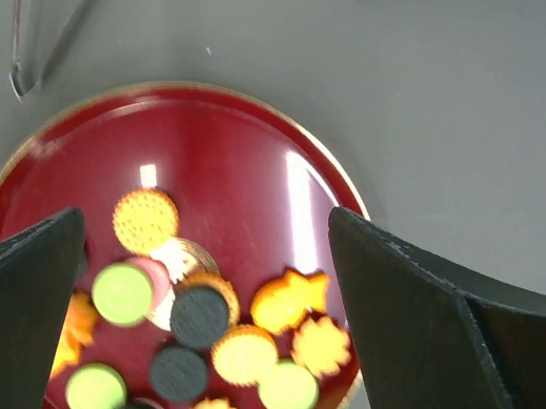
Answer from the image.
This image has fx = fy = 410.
- Should the gripper translate right or left in the image frame to increase separation from the plate near x=254, y=183?
- left
- Say right or left: where are the gripper jaws relative to the round orange cookie near x=146, y=215 in the photo?
- right
- Please determine whether the black cookie near x=200, y=311 is within 0.4m of the gripper's fingertips in straight-line distance.
- yes
- The plate near x=254, y=183 stays where it is. Does the black cookie near x=200, y=311 need to move up or down in the image to get there?
- up
- Say whether the black cookie near x=200, y=311 appears up or down from the round orange cookie near x=146, y=215 in the image.
- down
